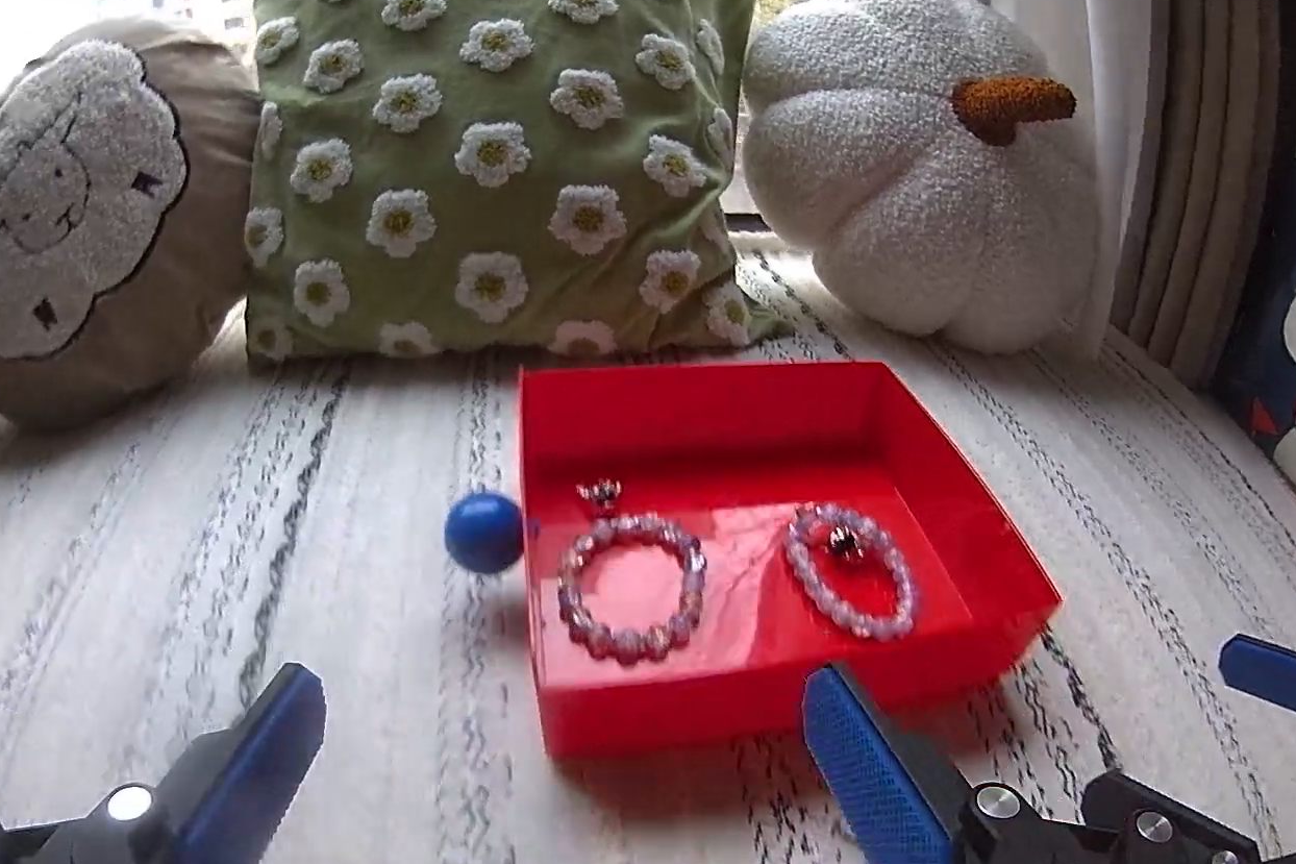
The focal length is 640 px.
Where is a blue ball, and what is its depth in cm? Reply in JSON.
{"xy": [486, 534], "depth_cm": 24.9}
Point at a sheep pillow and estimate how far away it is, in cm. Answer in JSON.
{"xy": [69, 219], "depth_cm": 33.7}
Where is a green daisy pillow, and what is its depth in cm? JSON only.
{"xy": [496, 156], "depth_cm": 36.3}
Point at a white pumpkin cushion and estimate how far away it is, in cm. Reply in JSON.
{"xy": [913, 156], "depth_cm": 36.0}
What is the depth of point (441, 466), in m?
0.352
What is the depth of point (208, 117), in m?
0.376
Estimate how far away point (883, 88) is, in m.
0.357
